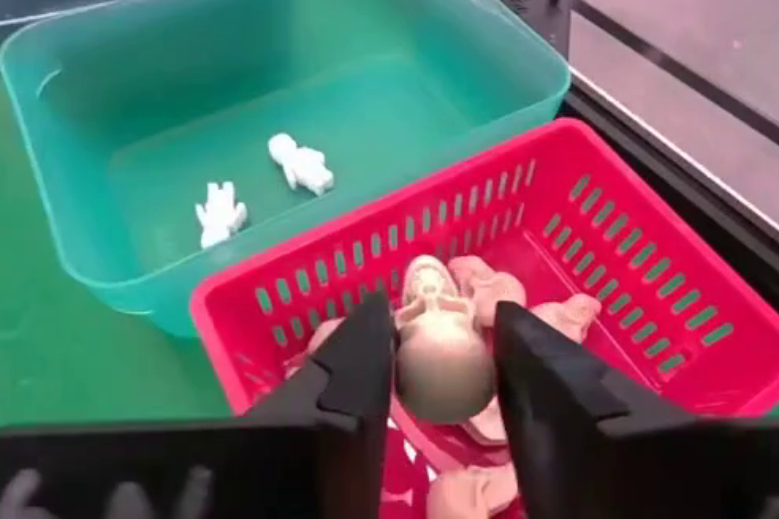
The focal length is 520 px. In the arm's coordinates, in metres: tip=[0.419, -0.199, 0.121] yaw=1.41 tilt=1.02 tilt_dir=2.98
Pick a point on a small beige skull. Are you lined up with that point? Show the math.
Small beige skull: pixel (442, 364)
Going straight down, the gripper lands at: (446, 322)
Error right in the picture ≈ -0.002 m
Error up in the picture ≈ -0.014 m
Picture right, in the arm's axes = (cos(yaw), sin(yaw)) = (cos(1.41), sin(1.41)) = (0.160, 0.987)
Picture up, in the arm's axes = (-sin(yaw), cos(yaw)) = (-0.987, 0.160)
Move = error right × picture right + error up × picture up = -0.002 × (0.160, 0.987) + (-0.014) × (-0.987, 0.160) = (0.013, -0.004) m
Target = tip + move = (0.419, -0.199) + (0.013, -0.004) = (0.432, -0.203) m
Distance to move = √(0.013² + (-0.004)²) = 0.014 m
Lined up (within 0.02 m)? 0.014 < 0.02, so yes
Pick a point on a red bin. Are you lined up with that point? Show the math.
Red bin: pixel (708, 337)
Going straight down, the gripper lands at: (446, 322)
Error right in the picture ≈ 0.095 m
Error up in the picture ≈ 0.026 m, ignoring height (the point only appears below the landing spot because of the viewpoint)
Picture right, in the arm's axes = (cos(yaw), sin(yaw)) = (cos(1.41), sin(1.41)) = (0.160, 0.987)
Picture up, in the arm's axes = (-sin(yaw), cos(yaw)) = (-0.987, 0.160)
Move = error right × picture right + error up × picture up = 0.095 × (0.160, 0.987) + 0.026 × (-0.987, 0.160) = (-0.010, 0.098) m
Target = tip + move = (0.419, -0.199) + (-0.010, 0.098) = (0.409, -0.101) m
Distance to move = √((-0.010)² + 0.098²) = 0.099 m
Lined up (within 0.02 m)? 0.099 ≥ 0.02, so no
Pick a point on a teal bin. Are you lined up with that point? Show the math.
Teal bin: pixel (76, 124)
Going straight down, the gripper lands at: (446, 322)
Error right in the picture ≈ -0.148 m
Error up in the picture ≈ 0.120 m
Picture right, in the arm's axes = (cos(yaw), sin(yaw)) = (cos(1.41), sin(1.41)) = (0.160, 0.987)
Picture up, in the arm's axes = (-sin(yaw), cos(yaw)) = (-0.987, 0.160)
Move = error right × picture right + error up × picture up = -0.148 × (0.160, 0.987) + 0.120 × (-0.987, 0.160) = (-0.142, -0.127) m
Target = tip + move = (0.419, -0.199) + (-0.142, -0.127) = (0.277, -0.326) m
Distance to move = √((-0.142)² + (-0.127)²) = 0.191 m
Lined up (within 0.02 m)? 0.191 ≥ 0.02, so no
